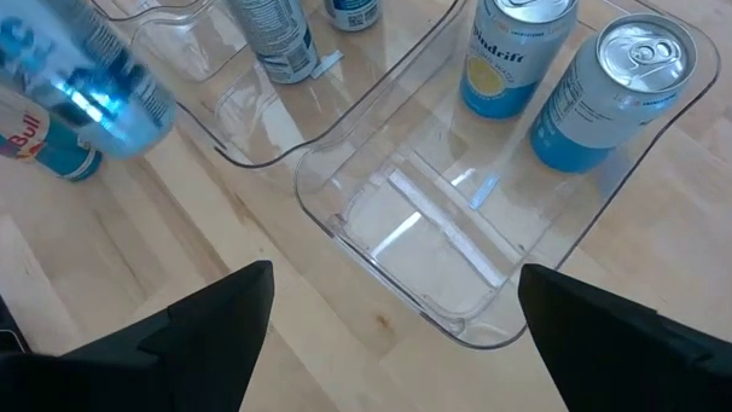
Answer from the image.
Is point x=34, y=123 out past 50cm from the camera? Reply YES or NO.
NO.

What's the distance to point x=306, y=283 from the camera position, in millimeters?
Around 344mm.

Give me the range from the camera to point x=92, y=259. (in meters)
0.371m or so.

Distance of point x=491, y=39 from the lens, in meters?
It's roughly 0.268m from the lens.

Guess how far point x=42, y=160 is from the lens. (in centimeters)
That's 34.6cm.

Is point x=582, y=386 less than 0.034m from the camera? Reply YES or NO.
NO.

